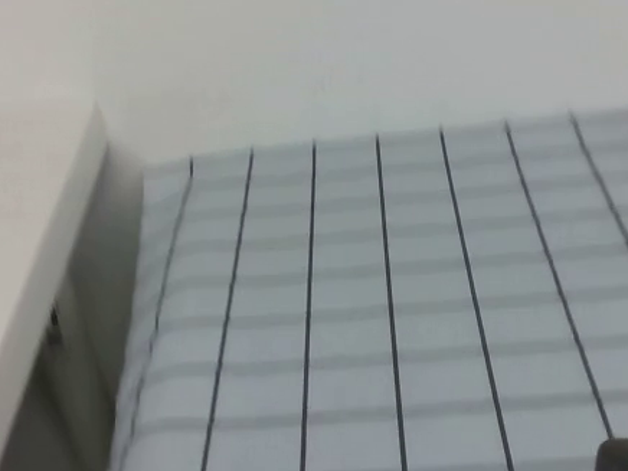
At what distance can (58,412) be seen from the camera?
0.81 meters

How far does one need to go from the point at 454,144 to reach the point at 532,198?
0.11 meters

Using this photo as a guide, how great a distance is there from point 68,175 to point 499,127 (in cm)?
36.8

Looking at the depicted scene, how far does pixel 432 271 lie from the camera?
1.983 feet

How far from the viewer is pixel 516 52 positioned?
0.73m

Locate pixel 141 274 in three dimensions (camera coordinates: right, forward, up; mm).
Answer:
(-129, 661, -29)

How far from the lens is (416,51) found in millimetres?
736

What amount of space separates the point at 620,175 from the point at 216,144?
346 mm

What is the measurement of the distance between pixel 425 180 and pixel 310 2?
17.1 cm

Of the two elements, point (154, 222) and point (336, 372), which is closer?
point (336, 372)

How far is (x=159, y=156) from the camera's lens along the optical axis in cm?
80.7

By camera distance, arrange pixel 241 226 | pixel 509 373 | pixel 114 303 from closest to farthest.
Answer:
1. pixel 509 373
2. pixel 241 226
3. pixel 114 303

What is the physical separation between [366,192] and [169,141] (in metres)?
0.20

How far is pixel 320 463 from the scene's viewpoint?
47.0 cm

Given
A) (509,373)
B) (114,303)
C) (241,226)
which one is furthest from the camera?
(114,303)

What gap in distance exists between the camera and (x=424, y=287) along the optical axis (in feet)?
1.94

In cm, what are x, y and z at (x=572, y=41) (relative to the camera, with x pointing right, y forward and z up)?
(21.0, 72.3, 15.8)

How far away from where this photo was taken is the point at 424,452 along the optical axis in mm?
466

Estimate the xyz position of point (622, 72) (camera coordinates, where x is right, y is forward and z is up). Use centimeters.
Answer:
(25.6, 73.6, 13.5)

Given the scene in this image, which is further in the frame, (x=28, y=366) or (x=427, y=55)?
(x=427, y=55)

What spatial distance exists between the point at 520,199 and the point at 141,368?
30.8cm

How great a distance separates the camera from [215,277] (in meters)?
0.63

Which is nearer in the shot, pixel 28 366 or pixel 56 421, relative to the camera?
pixel 28 366
